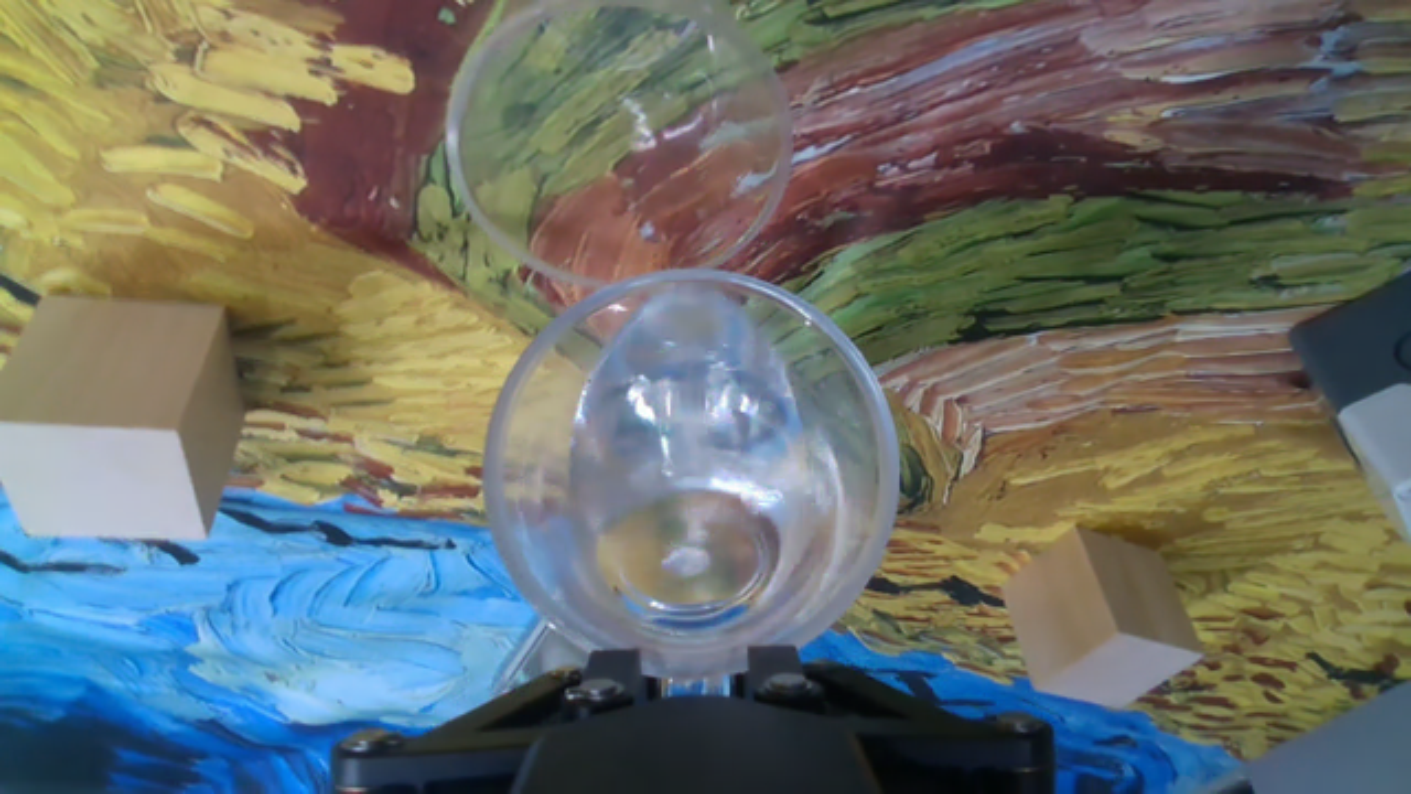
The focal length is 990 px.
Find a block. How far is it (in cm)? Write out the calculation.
Location: (120, 387)
Edges: (118, 537), (125, 301)
Size in the image = √((125 - 118)² + (537 - 301)²) = 236 px
Physical size ≈ 8.1 cm
Distance from the camera = focal length × physical size / size in the image = 990 × 8.1 / 236 = 34.0 cm
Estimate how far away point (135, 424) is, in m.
0.312
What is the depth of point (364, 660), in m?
0.531
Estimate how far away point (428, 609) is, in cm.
50.3
